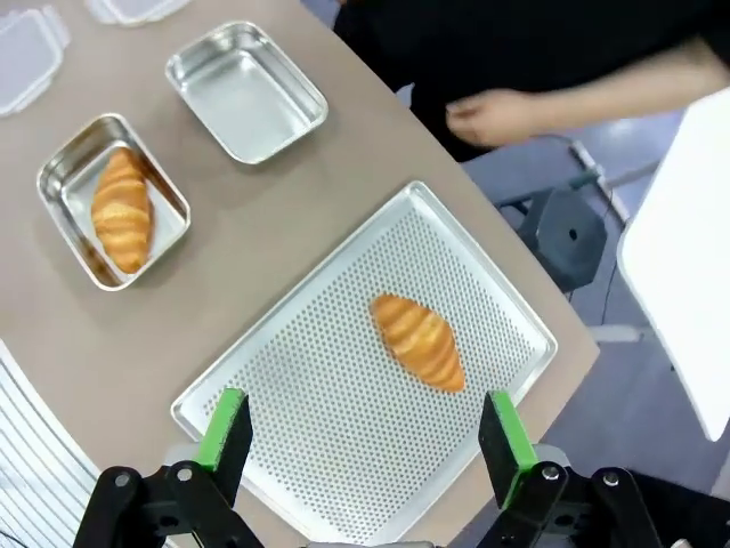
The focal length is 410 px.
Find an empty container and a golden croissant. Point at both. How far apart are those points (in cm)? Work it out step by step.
Empty container: pixel (248, 93), depth ~ 47.2 cm
Golden croissant: pixel (419, 340), depth ~ 44.3 cm
Offset in the image plane ~ 36.7 cm
Depth offset = 47.2 - 44.3 = 2.9 cm
Distance = sqrt(offset in the image plane**2 + depth offset**2) = sqrt(36.7**2 + 2.9**2) = 36.8 cm
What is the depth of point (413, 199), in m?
0.511
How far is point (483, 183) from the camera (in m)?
1.603
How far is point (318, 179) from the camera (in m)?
0.485
